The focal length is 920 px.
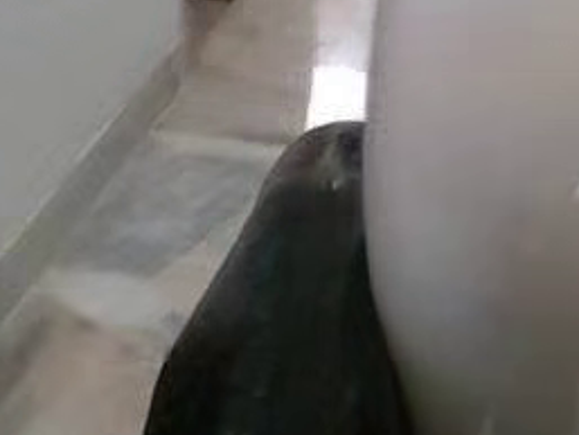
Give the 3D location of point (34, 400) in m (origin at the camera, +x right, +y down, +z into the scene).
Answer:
(-0.273, 0.197, 1.045)

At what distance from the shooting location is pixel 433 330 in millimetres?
62

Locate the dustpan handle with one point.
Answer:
(571, 113)

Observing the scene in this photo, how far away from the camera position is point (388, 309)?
6.4cm

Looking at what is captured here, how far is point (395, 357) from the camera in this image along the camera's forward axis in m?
0.065

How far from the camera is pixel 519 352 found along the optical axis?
0.061m

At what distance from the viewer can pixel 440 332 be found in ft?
0.203

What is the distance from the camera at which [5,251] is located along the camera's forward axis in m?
1.100

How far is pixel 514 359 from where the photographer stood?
0.061 metres

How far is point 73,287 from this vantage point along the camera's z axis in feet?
3.894
